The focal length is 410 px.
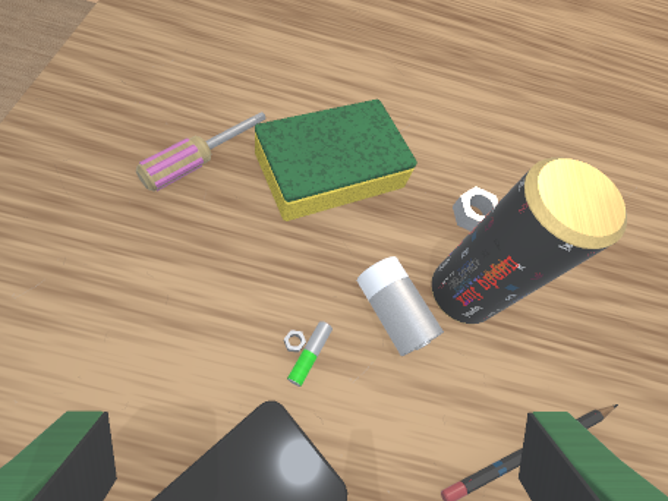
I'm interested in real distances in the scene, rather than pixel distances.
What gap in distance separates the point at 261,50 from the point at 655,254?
16.05 inches

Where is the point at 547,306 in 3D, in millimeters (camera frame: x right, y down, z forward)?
(167, 44, 328)

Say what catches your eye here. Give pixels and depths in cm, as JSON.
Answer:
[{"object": "screwdriver", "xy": [186, 156], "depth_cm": 31.1}, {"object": "battery", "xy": [309, 353], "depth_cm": 27.1}, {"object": "can", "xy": [531, 239], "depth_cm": 20.7}, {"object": "sponge", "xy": [331, 157], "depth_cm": 31.6}, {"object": "pencil", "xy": [509, 463], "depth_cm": 26.4}, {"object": "nut", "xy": [295, 334], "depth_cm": 28.2}]

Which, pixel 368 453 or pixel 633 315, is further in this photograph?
pixel 633 315

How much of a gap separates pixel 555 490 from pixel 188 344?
0.23 m

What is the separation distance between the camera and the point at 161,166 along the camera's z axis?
0.991 ft

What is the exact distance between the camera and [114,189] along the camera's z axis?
0.31 metres

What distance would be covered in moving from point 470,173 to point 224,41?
0.27 meters

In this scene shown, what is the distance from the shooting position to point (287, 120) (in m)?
0.33

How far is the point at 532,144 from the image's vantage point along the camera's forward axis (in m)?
0.41

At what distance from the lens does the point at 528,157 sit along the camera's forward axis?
0.40 m

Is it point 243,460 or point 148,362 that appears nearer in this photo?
point 243,460

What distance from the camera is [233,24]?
414 mm

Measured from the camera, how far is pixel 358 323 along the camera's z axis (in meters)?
0.30

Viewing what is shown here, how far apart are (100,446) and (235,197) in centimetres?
24.6

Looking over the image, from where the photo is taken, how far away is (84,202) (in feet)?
1.00

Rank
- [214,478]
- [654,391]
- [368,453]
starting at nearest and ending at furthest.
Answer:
[214,478]
[368,453]
[654,391]

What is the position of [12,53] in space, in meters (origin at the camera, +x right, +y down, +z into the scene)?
(-1.098, -0.673, 1.394)
